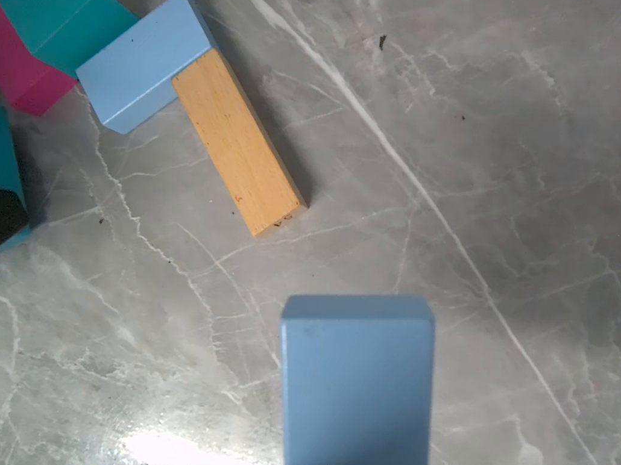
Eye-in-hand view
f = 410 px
The longest side of the light blue block at (127, 76) is approximately 6.1 cm.
